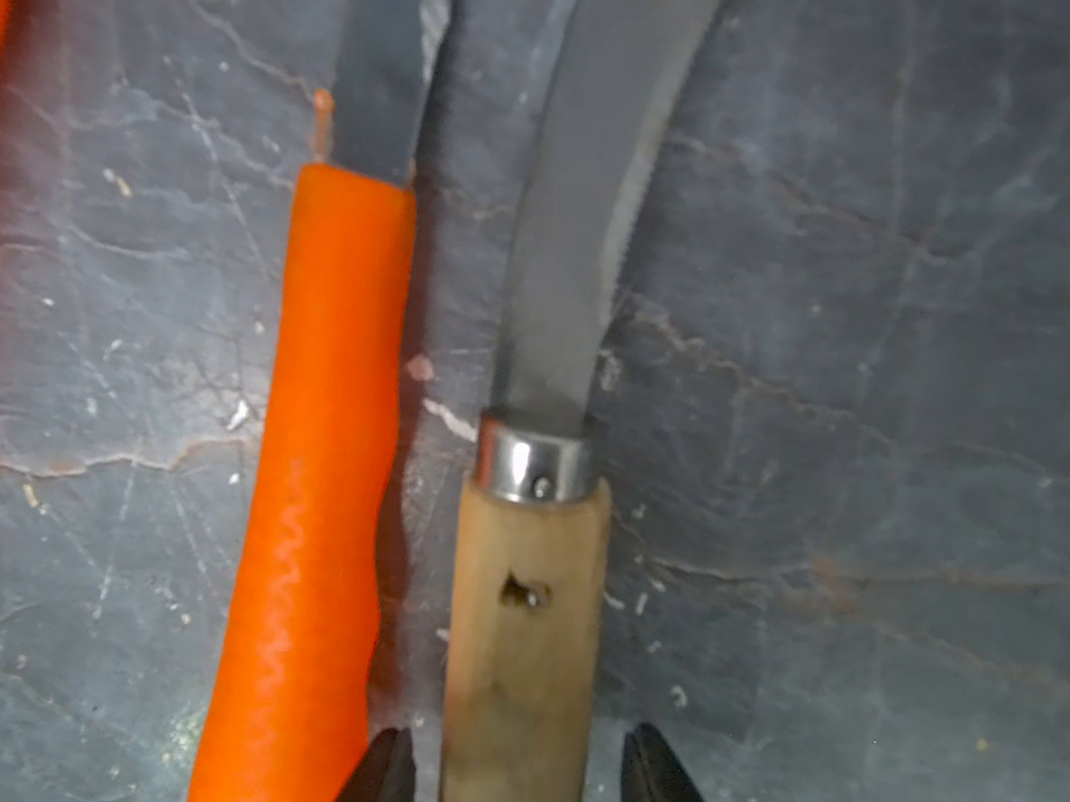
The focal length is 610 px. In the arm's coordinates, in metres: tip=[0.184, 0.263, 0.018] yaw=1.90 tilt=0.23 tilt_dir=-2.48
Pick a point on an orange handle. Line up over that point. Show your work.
Orange handle: pixel (306, 531)
Where the gripper would land: (523, 761)
Gap right in the picture ≈ -0.029 m
Gap up in the picture ≈ 0.038 m
Picture right, in the arm's axes = (cos(yaw), sin(yaw)) = (cos(1.90), sin(1.90)) = (-0.323, 0.946)
Picture up, in the arm's axes = (-sin(yaw), cos(yaw)) = (-0.946, -0.323)
Move = gap right × picture right + gap up × picture up = -0.029 × (-0.323, 0.946) + 0.038 × (-0.946, -0.323) = (-0.027, -0.040) m
Target = tip + move = (0.184, 0.263) + (-0.027, -0.040) = (0.157, 0.223) m
Distance to move = √((-0.027)² + (-0.040)²) = 0.048 m
Lined up before moving (within 0.02 m)? 0.048 ≥ 0.02, so no
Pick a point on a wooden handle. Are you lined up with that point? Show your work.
Wooden handle: pixel (526, 625)
Where the gripper would land: (523, 761)
Gap right in the picture ≈ 0.001 m
Gap up in the picture ≈ 0.029 m
Picture right, in the arm's axes = (cos(yaw), sin(yaw)) = (cos(1.90), sin(1.90)) = (-0.323, 0.946)
Picture up, in the arm's axes = (-sin(yaw), cos(yaw)) = (-0.946, -0.323)
Move = gap right × picture right + gap up × picture up = 0.001 × (-0.323, 0.946) + 0.029 × (-0.946, -0.323) = (-0.028, -0.008) m
Target = tip + move = (0.184, 0.263) + (-0.028, -0.008) = (0.156, 0.255) m
Distance to move = √((-0.028)² + (-0.008)²) = 0.029 m
Lined up (within 0.02 m)? 0.029 ≥ 0.02, so no
